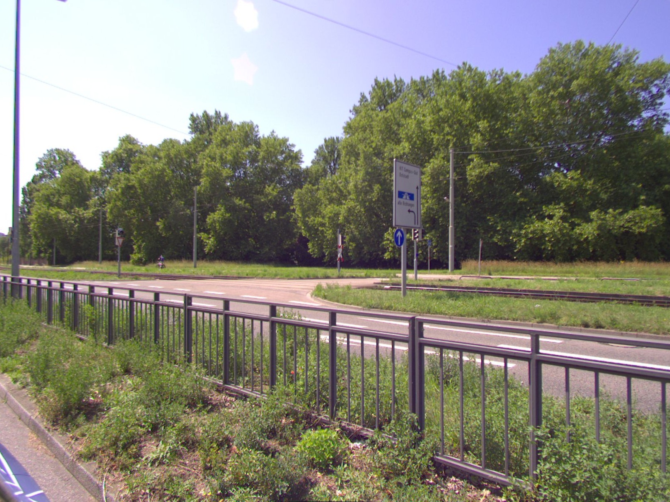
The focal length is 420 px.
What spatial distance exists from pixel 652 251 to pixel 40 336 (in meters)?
45.5

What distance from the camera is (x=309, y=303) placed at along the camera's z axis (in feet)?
49.6

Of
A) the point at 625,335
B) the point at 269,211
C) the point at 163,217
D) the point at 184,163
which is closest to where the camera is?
the point at 625,335

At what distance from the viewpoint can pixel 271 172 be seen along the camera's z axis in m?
68.8

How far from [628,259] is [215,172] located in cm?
5287

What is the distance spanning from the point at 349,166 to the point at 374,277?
33.0 m

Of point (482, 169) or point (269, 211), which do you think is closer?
point (482, 169)

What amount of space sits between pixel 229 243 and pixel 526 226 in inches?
1696

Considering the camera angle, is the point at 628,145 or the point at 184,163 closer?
the point at 628,145

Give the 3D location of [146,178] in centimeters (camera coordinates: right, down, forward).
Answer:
(-2937, -1106, 6481)

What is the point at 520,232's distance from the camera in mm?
37961

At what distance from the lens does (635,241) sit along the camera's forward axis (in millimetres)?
37129

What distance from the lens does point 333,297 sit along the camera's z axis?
15.0 meters

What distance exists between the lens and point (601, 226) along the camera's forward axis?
3648 centimetres

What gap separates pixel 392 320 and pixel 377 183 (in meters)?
38.5

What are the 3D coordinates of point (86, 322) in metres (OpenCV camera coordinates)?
(-4.34, 1.22, 7.28)

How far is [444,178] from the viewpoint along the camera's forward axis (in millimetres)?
40741

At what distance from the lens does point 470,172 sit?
133ft

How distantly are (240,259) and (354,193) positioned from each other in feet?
77.2

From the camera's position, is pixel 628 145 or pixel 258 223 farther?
pixel 258 223

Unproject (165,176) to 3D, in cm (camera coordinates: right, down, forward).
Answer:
(-2734, -1164, 6687)

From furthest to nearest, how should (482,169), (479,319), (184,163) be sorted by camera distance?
(184,163) > (482,169) > (479,319)

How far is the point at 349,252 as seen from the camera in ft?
172
